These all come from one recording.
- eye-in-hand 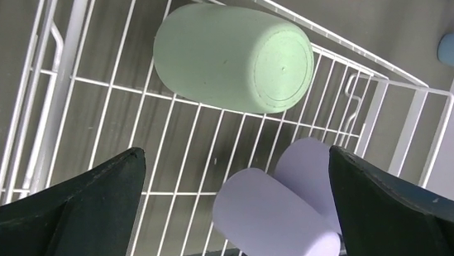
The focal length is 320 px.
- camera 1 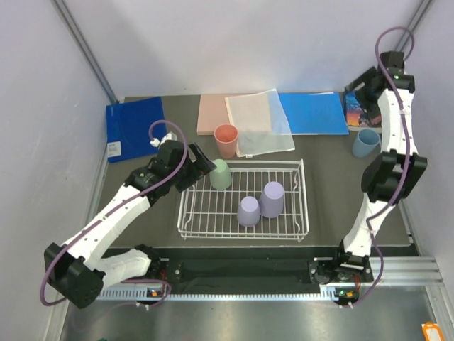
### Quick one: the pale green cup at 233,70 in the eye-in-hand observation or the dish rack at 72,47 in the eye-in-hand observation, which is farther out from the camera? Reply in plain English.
Probably the pale green cup.

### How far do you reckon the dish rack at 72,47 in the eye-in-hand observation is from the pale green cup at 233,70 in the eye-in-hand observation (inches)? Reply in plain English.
Around 3.2 in.

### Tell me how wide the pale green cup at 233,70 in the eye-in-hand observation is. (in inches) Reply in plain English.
About 2.6 in.

